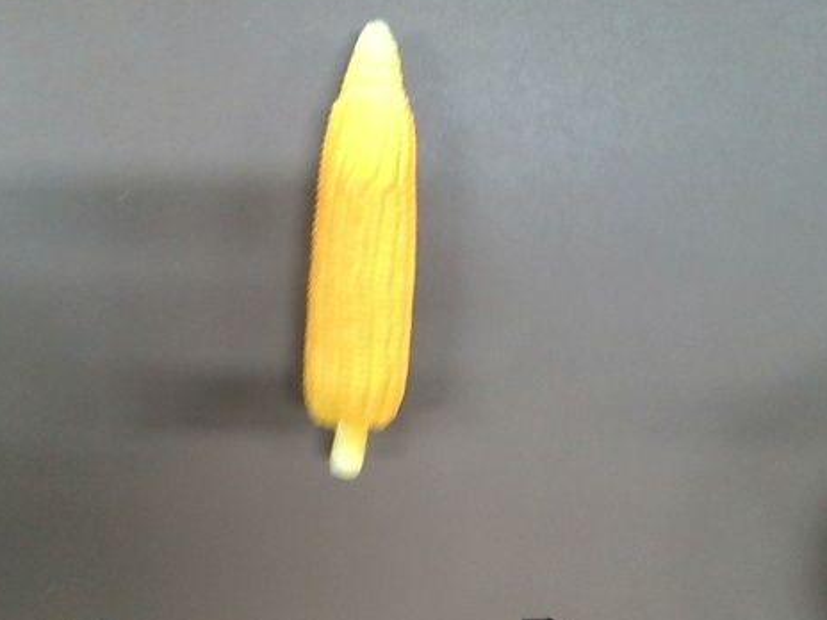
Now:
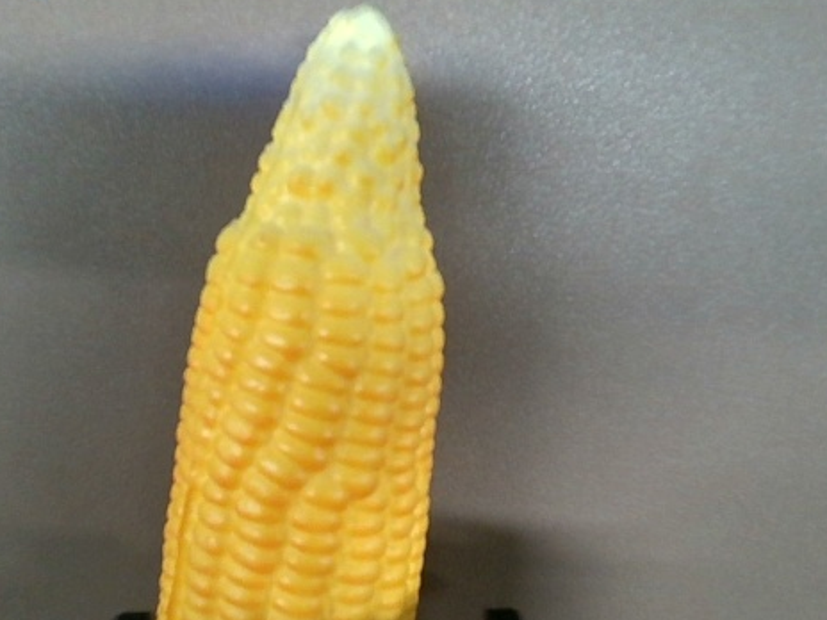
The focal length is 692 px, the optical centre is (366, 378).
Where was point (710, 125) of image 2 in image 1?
[514, 52]
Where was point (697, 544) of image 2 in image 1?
[538, 240]
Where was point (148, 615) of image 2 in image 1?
[293, 301]
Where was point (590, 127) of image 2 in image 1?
[467, 56]
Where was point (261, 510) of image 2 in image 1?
[354, 197]
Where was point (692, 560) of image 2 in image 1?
[537, 248]
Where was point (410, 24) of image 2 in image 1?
[393, 22]
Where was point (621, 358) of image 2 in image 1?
[492, 154]
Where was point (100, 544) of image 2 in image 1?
[270, 266]
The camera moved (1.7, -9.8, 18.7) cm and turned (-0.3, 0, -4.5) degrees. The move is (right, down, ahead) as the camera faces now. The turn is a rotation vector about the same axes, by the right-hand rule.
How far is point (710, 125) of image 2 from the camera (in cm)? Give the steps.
In image 1: (514, 52)
Lens distortion: small
With the camera's turn undone = (514, 52) rotated by (0.3, 0, 4.5) degrees = (540, 60)
Shift in x = 540 - 710 = -170 px
Pixels from centre = 540 - 366 = 174 px
Depth = (focal length · move right - pixels from centre · move ahead) / shift = (692 · 1.7 - 174 · 18.7) / (-170) = (1176.4 - 3253.8) / (-170) = -2077.4 / (-170) = 12.2 cm
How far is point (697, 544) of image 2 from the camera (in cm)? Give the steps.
In image 1: (538, 240)
Lens distortion: small
With the camera's turn undone = (538, 240) rotated by (0.3, 0, 4.5) degrees = (549, 250)
Shift in y = 250 - 544 = -294 px
Pixels from centre = 250 - 378 = -128 px
Depth = (focal length · move down - pixels from centre · move ahead) / shift = (692 · (-9.8) - (-128) · 18.7) / (-294) = (-6781.6 - (-2393.6)) / (-294) = -4388 / (-294) = 14.9 cm
